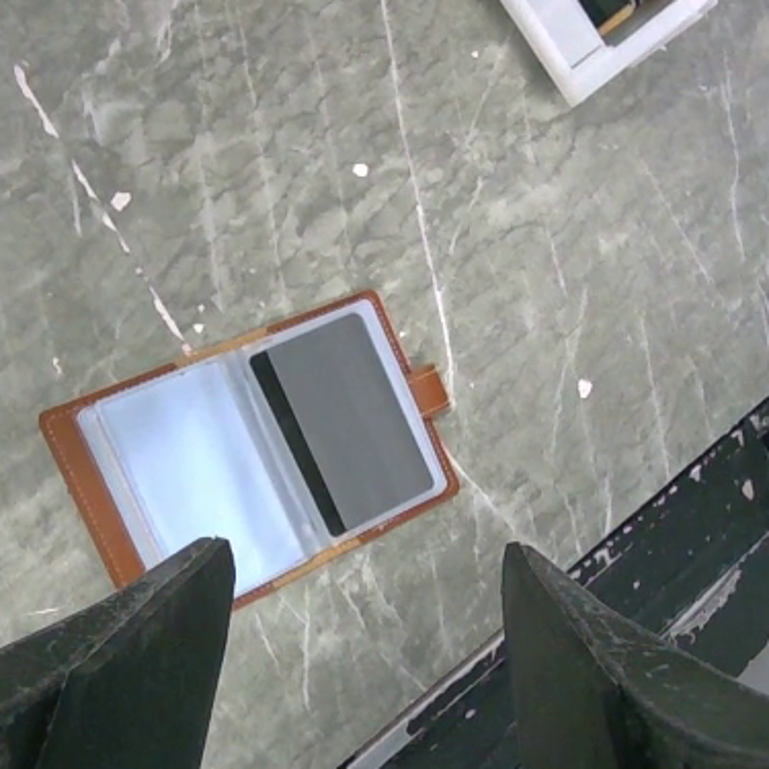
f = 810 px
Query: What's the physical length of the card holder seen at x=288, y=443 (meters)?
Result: 0.165 m
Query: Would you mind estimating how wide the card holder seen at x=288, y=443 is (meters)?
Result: 0.103 m
